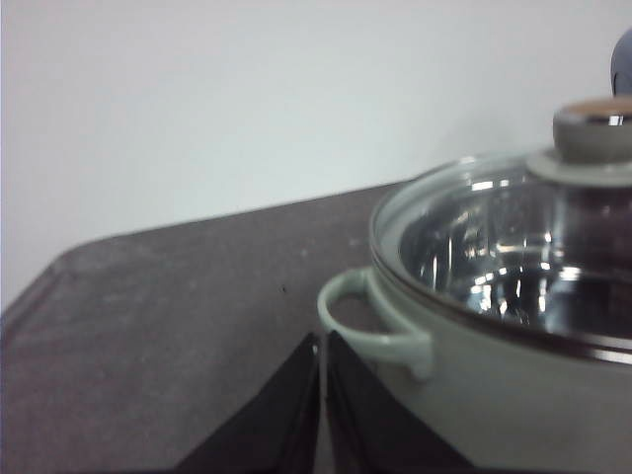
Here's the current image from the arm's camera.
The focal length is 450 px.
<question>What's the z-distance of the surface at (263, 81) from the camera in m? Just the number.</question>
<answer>0.687</answer>
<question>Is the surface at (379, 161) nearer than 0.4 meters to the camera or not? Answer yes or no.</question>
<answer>no</answer>
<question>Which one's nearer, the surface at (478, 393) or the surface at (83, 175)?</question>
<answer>surface at (478, 393)</answer>
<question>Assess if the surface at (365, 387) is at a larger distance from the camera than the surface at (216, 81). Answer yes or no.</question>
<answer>no</answer>
